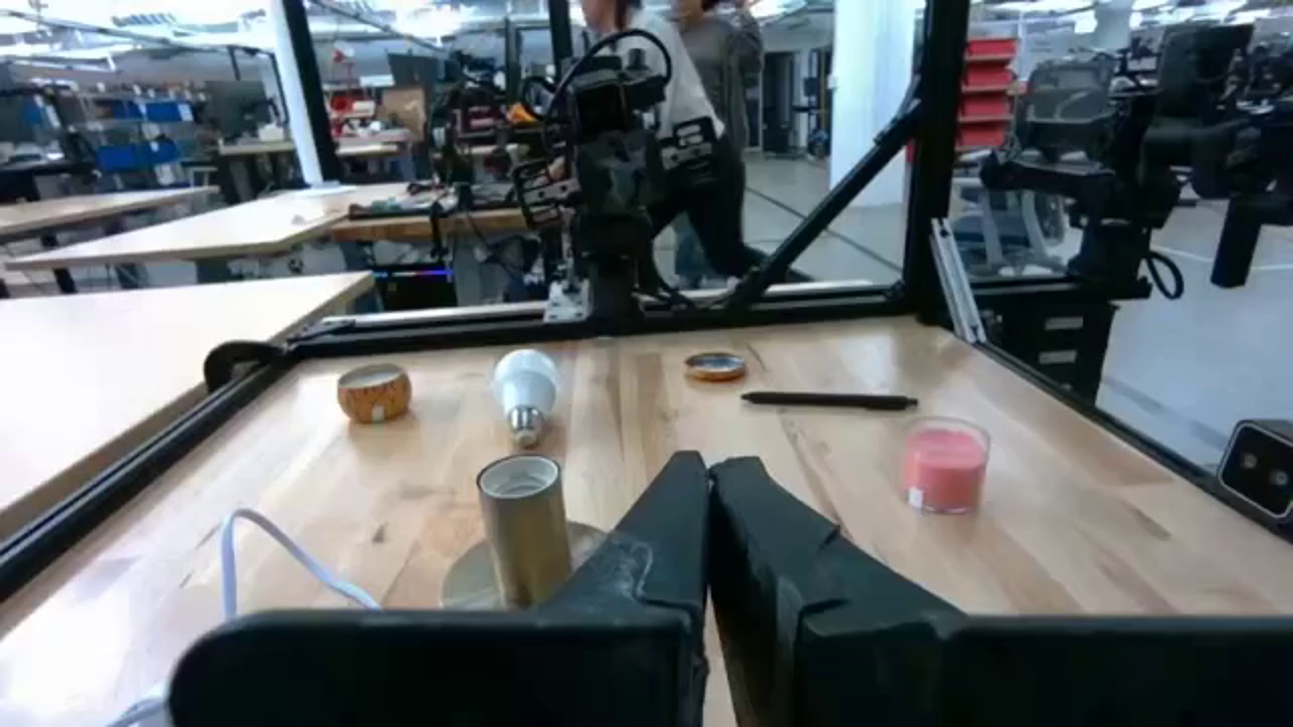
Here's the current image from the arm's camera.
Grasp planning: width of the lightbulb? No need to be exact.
Roughly 2in
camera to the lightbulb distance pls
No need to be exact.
Roughly 21in
